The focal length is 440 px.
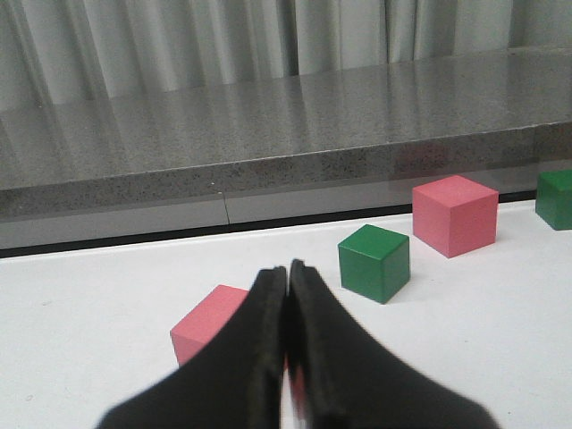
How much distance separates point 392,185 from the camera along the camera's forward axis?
53.7 centimetres

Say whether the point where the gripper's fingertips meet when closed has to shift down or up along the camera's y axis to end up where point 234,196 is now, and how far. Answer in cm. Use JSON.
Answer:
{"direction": "up", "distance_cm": 3.4}

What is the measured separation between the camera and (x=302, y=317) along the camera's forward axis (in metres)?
0.088

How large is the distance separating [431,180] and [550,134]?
13.3 centimetres

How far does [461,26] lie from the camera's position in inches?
38.31

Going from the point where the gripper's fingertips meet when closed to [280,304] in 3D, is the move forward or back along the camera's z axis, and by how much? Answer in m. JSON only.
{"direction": "back", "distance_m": 0.025}

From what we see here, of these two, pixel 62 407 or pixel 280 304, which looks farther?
pixel 62 407

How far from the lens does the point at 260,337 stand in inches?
3.06

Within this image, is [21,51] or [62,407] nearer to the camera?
[62,407]

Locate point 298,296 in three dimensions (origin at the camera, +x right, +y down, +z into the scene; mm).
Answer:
(3, 22, 96)

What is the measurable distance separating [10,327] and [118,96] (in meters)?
0.746

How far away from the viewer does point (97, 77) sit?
3.583 feet

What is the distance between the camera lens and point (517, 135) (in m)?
0.489

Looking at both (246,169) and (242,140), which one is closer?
(246,169)

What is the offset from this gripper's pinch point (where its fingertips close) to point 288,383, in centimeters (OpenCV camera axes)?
(0.2, 9.4, 18.6)

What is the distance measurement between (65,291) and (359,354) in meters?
0.495

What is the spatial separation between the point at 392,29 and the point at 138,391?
2.913ft

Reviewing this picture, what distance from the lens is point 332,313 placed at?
86 mm

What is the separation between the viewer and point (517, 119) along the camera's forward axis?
519mm

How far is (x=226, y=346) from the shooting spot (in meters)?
0.075

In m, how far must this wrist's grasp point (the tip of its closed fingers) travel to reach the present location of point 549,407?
0.263

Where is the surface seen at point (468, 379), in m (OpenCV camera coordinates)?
(0.130, 0.130, 0.317)

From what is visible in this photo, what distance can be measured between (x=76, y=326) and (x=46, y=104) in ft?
2.848

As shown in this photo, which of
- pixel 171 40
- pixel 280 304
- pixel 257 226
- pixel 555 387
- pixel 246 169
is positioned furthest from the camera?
pixel 171 40

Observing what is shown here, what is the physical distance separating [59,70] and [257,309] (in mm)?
1154

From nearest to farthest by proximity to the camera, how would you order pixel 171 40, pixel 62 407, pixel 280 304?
pixel 280 304, pixel 62 407, pixel 171 40

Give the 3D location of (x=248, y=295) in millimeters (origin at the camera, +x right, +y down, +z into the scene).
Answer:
(-8, 22, 96)
